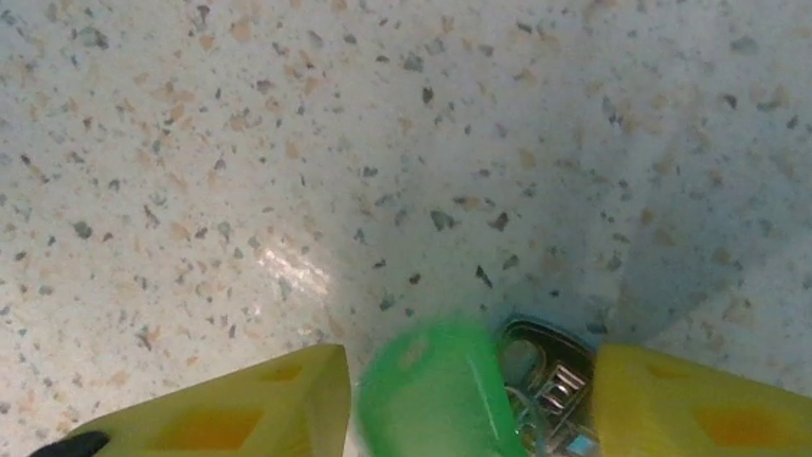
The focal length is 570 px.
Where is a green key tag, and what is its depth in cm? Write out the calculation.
Location: (439, 408)
Edges: (365, 445), (509, 401)
Apparent span = √((509 - 365)² + (445 - 401)²) = 151 px
Actual span ≈ 2.7 cm
Depth = focal length × actual span / apparent span = 570 × 2.7 / 151 = 10.2 cm
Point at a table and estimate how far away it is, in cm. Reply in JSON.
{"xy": [434, 28], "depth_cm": 9.1}
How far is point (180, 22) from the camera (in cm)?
9.7
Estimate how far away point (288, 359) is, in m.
0.084
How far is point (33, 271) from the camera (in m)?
0.111
